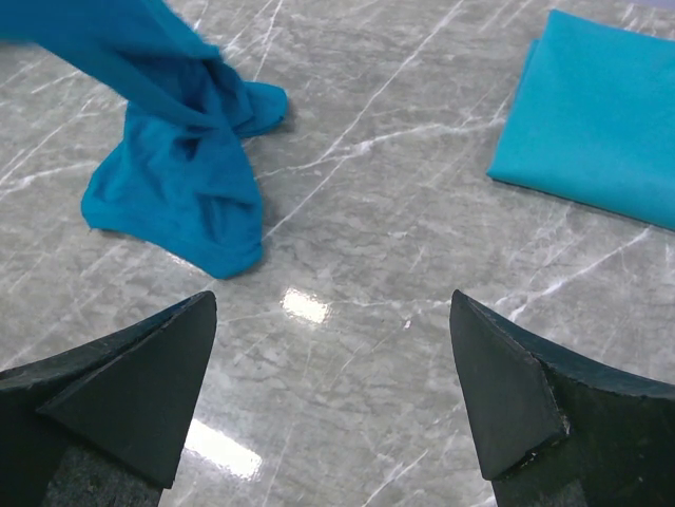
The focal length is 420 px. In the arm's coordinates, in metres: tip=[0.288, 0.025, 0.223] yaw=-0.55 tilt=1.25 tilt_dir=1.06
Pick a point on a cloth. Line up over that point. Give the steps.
Cloth: pixel (586, 137)
Spot straight below the gripper: (373, 366)
Error right in the picture ≈ 0.197 m
Error up in the picture ≈ 0.192 m
Picture right, in the arm's axes = (cos(yaw), sin(yaw)) = (cos(-0.55), sin(-0.55)) = (0.853, -0.523)
Picture up, in the arm's axes = (-sin(yaw), cos(yaw)) = (0.523, 0.853)
Move = error right × picture right + error up × picture up = 0.197 × (0.853, -0.523) + 0.192 × (0.523, 0.853) = (0.268, 0.061) m
New position = tip + move = (0.288, 0.025) + (0.268, 0.061) = (0.556, 0.086) m
Length of the move = √(0.268² + 0.061²) = 0.275 m
Lined up before moving (within 0.02 m)? 0.275 ≥ 0.02, so no
